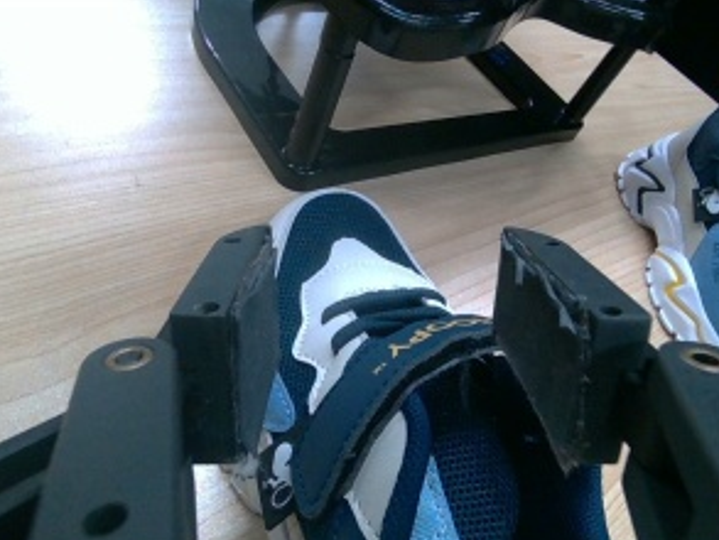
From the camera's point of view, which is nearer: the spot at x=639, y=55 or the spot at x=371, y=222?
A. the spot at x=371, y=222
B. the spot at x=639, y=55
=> A
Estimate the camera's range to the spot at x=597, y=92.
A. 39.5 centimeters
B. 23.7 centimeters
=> A
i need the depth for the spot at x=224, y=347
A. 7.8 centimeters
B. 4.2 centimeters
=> A
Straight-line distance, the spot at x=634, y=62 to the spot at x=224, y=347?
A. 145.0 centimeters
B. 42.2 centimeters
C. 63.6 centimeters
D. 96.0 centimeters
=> C
